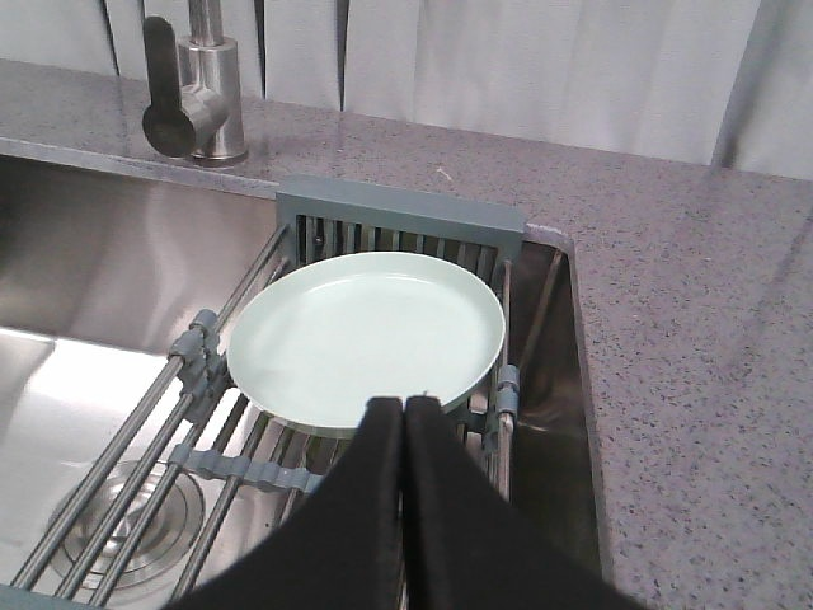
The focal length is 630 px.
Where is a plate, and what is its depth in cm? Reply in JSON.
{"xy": [351, 329], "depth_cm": 44.5}
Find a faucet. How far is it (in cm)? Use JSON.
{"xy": [193, 117], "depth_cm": 45.5}
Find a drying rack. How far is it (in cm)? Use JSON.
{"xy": [328, 216], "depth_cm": 49.2}
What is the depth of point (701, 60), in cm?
55.8
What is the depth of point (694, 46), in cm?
55.3
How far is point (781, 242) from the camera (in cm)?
49.0
